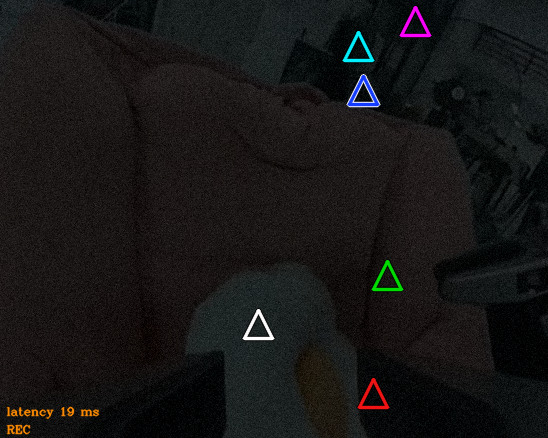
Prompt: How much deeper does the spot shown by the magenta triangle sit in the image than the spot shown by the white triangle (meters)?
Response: 3.85

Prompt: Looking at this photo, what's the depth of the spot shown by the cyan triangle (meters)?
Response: 3.41

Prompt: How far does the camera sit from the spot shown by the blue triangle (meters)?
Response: 3.97

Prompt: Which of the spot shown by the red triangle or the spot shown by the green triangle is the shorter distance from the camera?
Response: spot shown by the red triangle

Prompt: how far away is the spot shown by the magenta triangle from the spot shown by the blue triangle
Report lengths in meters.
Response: 2.14

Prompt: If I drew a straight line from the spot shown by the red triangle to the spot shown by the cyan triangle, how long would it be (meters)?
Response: 4.42

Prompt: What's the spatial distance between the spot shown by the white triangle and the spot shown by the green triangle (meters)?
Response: 0.29

